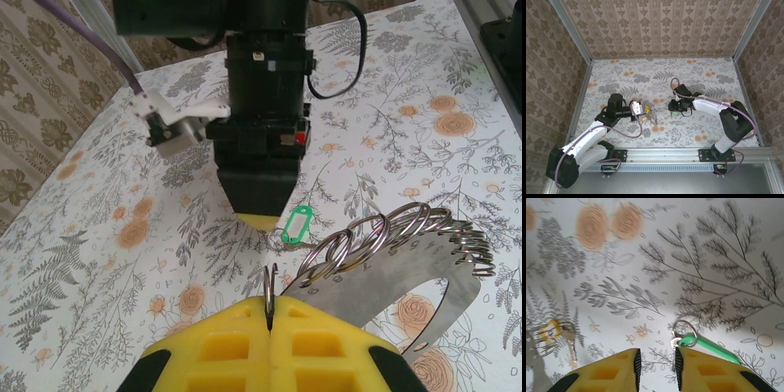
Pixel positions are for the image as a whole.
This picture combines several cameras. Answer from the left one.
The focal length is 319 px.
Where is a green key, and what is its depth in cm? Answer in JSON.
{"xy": [297, 226], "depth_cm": 32.8}
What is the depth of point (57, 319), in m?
0.352
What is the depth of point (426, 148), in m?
0.338
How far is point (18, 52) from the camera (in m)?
0.587
